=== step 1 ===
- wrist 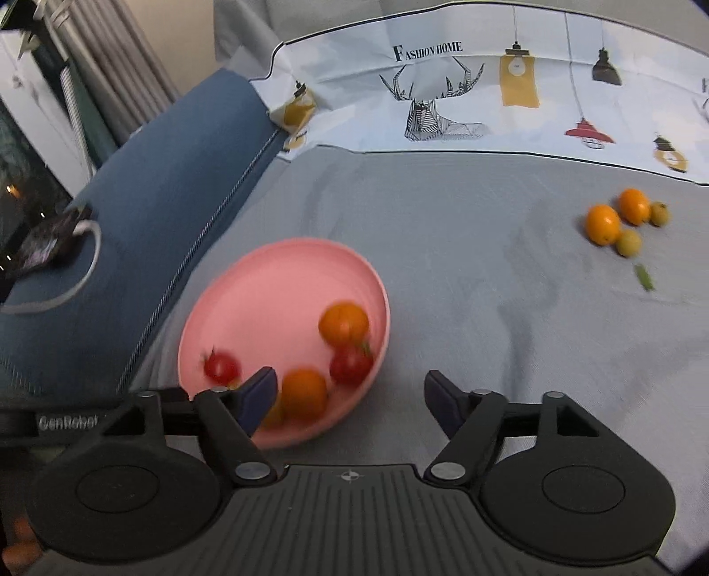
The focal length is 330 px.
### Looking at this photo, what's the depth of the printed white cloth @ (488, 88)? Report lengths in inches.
16.5

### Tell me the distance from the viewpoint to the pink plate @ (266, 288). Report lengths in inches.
12.5

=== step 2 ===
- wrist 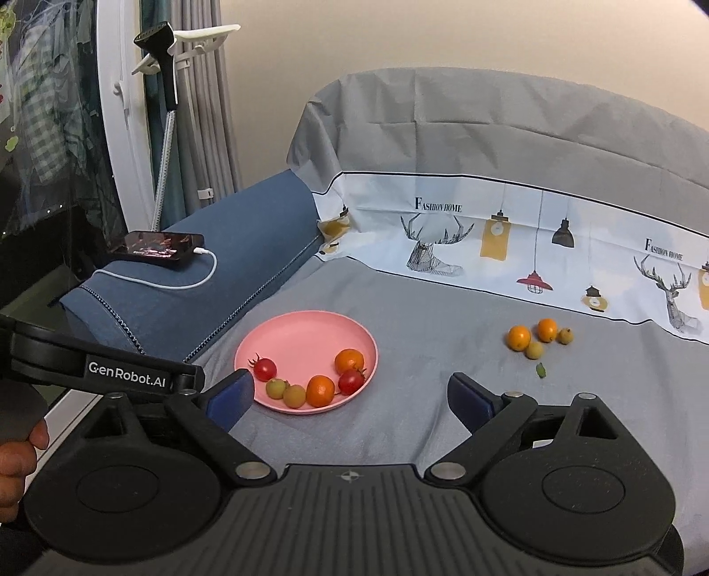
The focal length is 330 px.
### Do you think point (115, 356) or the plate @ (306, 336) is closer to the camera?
point (115, 356)

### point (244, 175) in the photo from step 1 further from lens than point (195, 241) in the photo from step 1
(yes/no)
Yes

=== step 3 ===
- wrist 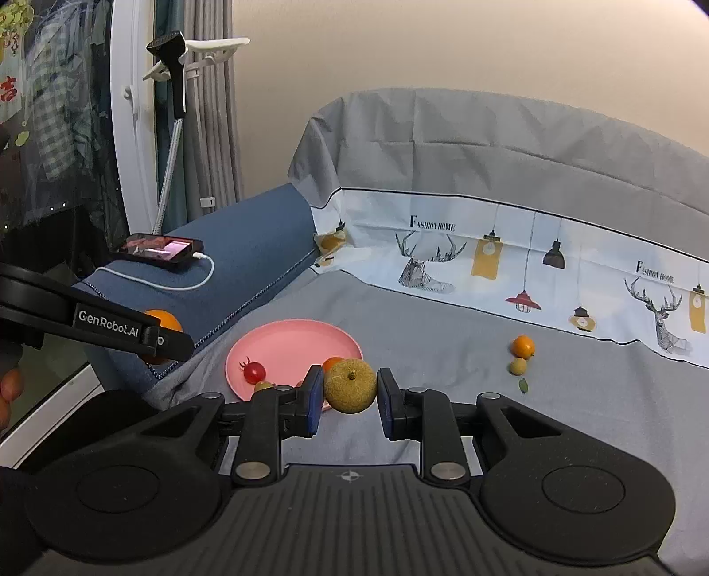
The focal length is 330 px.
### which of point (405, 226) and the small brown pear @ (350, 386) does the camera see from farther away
point (405, 226)

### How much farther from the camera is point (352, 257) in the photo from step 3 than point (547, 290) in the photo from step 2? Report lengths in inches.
8.4

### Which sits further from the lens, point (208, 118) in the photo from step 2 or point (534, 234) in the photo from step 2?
point (208, 118) in the photo from step 2

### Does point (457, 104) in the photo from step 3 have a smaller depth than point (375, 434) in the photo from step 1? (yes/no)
No

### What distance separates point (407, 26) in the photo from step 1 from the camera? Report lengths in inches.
15.3

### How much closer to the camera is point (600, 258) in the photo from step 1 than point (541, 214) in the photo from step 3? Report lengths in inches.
16.3

